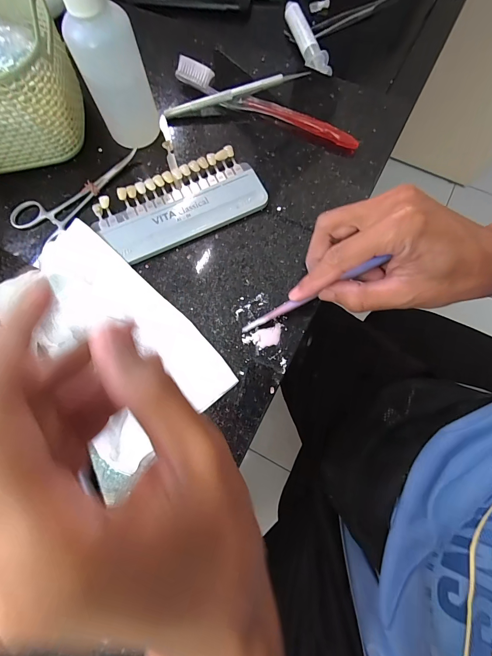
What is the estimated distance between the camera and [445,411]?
13.87 inches

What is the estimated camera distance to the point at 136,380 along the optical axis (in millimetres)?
99

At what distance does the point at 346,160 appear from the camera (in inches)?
11.29

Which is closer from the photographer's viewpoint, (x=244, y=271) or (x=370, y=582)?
(x=244, y=271)

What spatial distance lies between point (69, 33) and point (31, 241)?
0.153 meters

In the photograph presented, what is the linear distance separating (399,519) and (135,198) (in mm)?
386

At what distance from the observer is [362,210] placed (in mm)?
207

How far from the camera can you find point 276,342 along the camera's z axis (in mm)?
240

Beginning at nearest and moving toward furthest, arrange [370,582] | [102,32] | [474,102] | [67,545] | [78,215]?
[67,545]
[102,32]
[78,215]
[370,582]
[474,102]

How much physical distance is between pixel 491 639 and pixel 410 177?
131.9 centimetres

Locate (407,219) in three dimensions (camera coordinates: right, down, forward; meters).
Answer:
(0.094, -0.063, 0.182)

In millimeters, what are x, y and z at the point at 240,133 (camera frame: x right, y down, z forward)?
(-6, -185, 296)

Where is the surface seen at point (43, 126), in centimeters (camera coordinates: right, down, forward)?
(-16.1, -16.0, 24.7)

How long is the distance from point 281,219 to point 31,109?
0.207 metres

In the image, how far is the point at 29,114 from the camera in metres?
0.235

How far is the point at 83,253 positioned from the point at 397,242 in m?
0.236

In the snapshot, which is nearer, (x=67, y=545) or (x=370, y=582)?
(x=67, y=545)

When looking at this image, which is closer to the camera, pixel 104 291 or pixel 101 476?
pixel 101 476

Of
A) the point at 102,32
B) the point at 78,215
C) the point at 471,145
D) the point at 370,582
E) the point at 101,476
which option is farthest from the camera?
the point at 471,145

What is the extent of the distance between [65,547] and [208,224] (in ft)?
0.779

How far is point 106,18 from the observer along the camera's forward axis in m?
0.208

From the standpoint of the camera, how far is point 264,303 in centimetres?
24.8

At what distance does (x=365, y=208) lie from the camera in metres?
0.206
